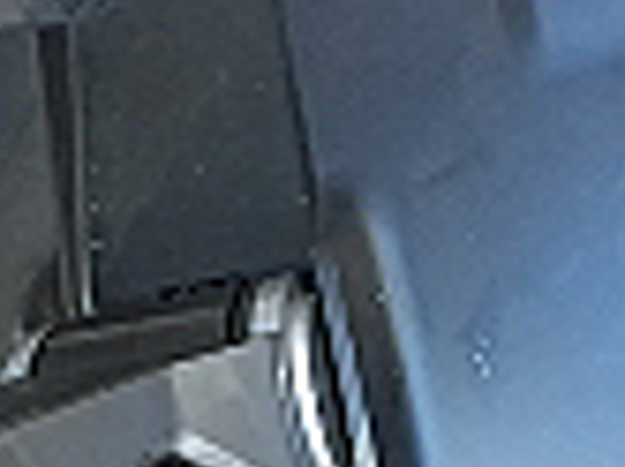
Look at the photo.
### So is the similar plate at (523, 259) further from the camera than 24 centimeters, would you say? Answer yes or no.
yes

### Who's closer to the camera, pixel (274, 199) or pixel (410, 274)?
pixel (410, 274)

### How much farther into the scene does pixel (48, 252) lie than pixel (455, 410)?
roughly 9.9 centimeters

### What's the 3D distance the similar plate at (523, 259) to pixel (274, 199)?
roughly 16.1 centimeters

### Compute the norm of the vector from pixel (48, 252) to pixel (606, 71).
roughly 37.1 centimeters

### Length of the straight line joining pixel (410, 274) and pixel (455, 410)?
roughly 7.9 centimeters

